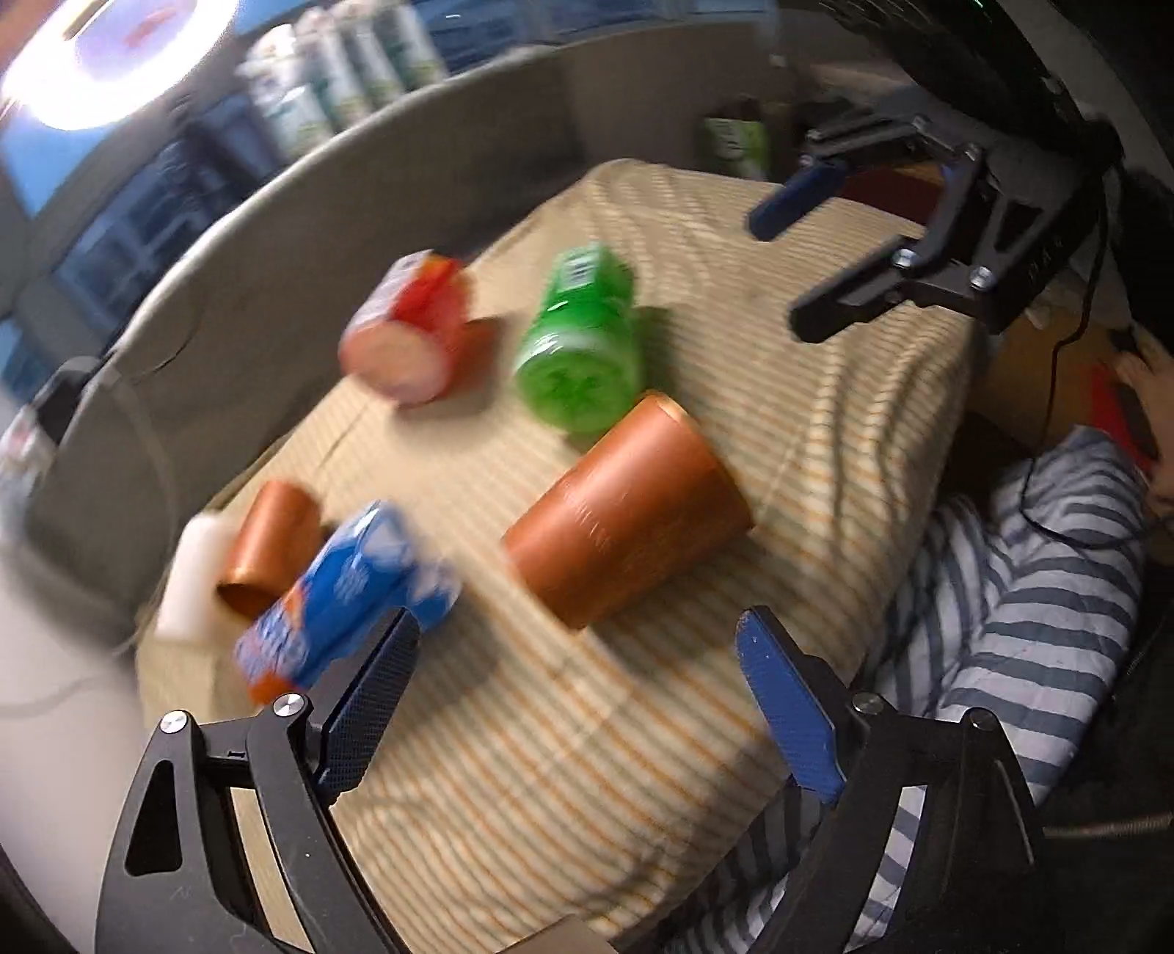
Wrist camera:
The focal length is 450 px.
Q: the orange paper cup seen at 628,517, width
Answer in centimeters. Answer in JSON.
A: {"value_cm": 5.8}
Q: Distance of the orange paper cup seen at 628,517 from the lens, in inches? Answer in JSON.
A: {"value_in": 6.2}
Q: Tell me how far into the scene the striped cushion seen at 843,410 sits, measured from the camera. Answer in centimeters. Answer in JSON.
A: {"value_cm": 21.1}
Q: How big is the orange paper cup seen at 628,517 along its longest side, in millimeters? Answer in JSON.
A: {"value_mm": 84}
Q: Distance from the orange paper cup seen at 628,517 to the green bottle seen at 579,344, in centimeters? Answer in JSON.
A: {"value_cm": 9.2}
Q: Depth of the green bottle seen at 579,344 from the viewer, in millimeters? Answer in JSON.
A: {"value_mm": 204}
